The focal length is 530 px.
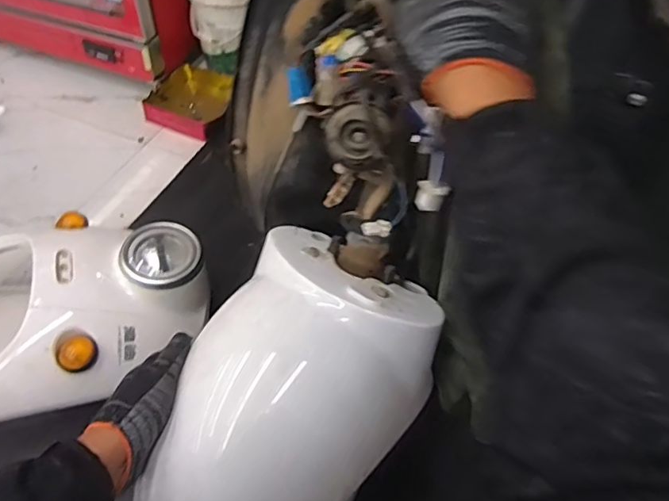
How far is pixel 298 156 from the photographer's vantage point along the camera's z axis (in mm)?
576

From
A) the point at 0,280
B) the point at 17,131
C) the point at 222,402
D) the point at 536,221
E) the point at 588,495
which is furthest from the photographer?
the point at 17,131

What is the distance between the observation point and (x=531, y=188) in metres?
0.316

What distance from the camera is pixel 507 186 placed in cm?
32.4

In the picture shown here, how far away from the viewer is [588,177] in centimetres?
31.1

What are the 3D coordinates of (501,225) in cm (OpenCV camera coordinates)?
(9.4, -1.6, 32.0)

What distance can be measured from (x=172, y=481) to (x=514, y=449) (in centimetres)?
31.6

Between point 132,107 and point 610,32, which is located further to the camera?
point 132,107

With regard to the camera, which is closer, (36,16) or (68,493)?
(68,493)

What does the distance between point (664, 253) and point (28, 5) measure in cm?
185.3

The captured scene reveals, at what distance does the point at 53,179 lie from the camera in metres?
1.381

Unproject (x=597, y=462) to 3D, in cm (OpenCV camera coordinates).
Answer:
(11.7, 9.4, 27.3)

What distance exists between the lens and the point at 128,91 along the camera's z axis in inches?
60.12

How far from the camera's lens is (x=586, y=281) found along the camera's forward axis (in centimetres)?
30.0

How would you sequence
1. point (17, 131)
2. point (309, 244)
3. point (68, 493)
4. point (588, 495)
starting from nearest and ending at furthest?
point (588, 495), point (68, 493), point (309, 244), point (17, 131)

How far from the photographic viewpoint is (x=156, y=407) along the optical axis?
1.573 feet

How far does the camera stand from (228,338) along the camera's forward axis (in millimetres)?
525

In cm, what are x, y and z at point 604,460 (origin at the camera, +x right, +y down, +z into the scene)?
(11.9, 9.2, 27.2)

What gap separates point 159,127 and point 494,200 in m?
1.382

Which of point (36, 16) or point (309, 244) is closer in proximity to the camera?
point (309, 244)

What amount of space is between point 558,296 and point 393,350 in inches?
11.16

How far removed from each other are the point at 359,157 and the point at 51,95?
1511mm

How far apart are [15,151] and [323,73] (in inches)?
51.92
